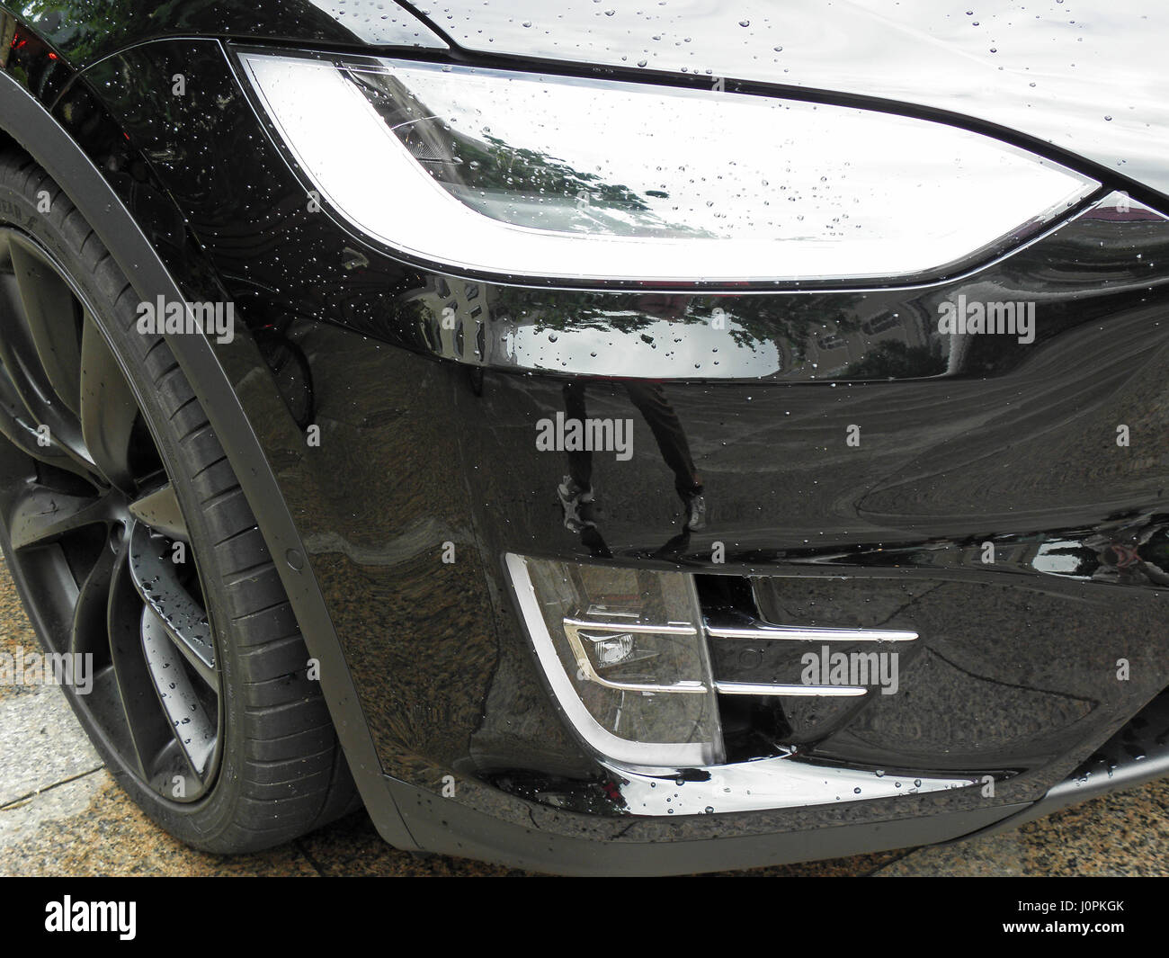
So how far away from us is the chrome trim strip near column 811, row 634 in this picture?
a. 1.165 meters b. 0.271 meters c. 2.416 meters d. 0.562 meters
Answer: a
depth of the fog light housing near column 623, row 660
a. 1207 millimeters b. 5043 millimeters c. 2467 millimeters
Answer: a
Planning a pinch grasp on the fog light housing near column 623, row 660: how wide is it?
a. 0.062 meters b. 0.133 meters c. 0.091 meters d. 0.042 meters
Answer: b
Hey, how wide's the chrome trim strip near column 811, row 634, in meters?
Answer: 0.011 meters
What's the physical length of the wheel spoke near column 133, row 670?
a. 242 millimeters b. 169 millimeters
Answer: a
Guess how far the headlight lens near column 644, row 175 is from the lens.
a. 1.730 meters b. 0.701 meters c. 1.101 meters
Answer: c
